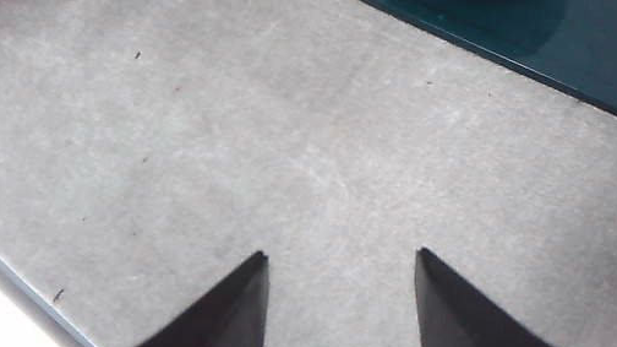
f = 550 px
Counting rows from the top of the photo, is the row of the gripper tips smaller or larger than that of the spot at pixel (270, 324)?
smaller

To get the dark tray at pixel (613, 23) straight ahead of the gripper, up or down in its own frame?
up

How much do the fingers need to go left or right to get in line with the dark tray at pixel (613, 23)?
5.8 in right

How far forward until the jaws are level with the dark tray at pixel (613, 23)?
7.7 in

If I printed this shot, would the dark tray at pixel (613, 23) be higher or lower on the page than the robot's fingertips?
higher

